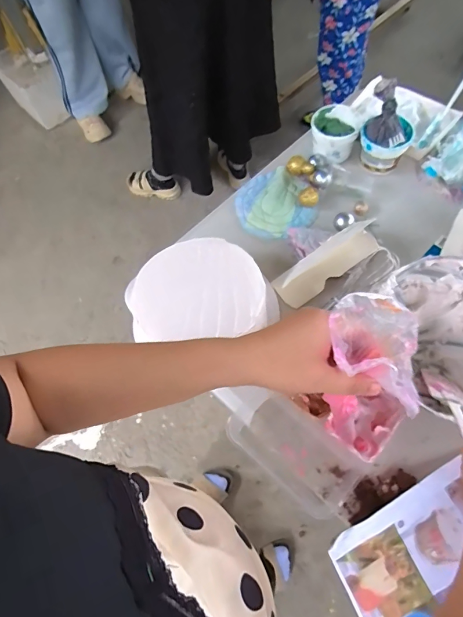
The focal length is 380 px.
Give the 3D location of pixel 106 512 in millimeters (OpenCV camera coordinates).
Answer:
(-78, 128, 240)

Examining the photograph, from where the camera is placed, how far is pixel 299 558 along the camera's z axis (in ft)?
3.584

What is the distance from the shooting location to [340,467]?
53.3 centimetres

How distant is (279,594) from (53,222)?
1.667m

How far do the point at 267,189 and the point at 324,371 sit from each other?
0.541 metres

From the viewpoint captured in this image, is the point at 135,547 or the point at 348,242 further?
the point at 348,242

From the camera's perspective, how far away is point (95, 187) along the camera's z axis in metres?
1.706

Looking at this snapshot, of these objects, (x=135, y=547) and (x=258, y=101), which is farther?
(x=258, y=101)

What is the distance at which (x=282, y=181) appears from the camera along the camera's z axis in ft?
2.486

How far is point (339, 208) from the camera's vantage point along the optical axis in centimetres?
73.1

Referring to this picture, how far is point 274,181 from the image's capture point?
0.766 m

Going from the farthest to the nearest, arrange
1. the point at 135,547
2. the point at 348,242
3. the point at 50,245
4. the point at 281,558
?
the point at 50,245 → the point at 281,558 → the point at 348,242 → the point at 135,547

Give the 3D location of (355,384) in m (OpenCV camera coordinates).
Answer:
(0.100, 0.061, 0.306)

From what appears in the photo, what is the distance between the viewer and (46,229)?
5.719ft

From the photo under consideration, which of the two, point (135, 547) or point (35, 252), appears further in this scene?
point (35, 252)

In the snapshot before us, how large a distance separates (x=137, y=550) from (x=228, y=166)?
1642 millimetres

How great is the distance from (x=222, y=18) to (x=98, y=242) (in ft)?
3.220

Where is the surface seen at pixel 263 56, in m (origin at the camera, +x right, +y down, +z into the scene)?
(0.104, -0.830, 1.259)

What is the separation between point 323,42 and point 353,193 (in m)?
0.914

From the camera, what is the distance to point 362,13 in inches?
47.70

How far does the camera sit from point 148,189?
1.711 meters

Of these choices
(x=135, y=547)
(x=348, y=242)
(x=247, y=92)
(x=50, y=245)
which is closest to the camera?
(x=135, y=547)

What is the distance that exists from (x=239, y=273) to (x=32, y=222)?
153.3 centimetres
